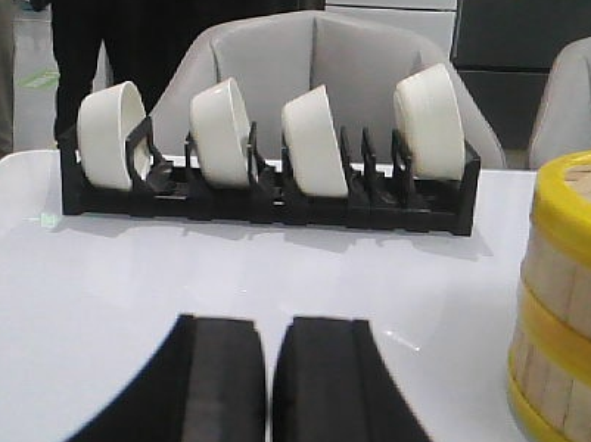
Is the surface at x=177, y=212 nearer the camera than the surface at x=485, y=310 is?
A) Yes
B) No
B
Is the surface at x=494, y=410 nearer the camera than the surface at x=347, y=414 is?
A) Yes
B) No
B
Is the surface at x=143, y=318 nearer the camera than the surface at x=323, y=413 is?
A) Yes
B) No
B
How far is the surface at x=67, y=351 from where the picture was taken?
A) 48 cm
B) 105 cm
A
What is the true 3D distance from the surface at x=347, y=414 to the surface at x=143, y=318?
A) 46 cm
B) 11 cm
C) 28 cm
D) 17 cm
A
